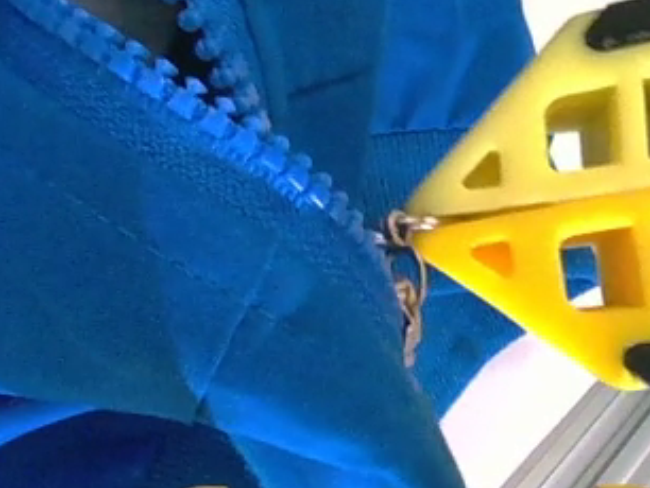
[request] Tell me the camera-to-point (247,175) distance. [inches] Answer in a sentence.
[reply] Seen from the camera, point (247,175) lies at a depth of 4.2 inches.
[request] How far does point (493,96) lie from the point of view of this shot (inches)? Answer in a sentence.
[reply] From the lens, point (493,96) is about 9.0 inches away.
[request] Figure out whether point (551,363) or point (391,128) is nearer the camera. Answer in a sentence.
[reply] Looking at point (391,128) and point (551,363), the camera sits closer to point (391,128).
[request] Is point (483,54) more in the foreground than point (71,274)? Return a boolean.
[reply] false
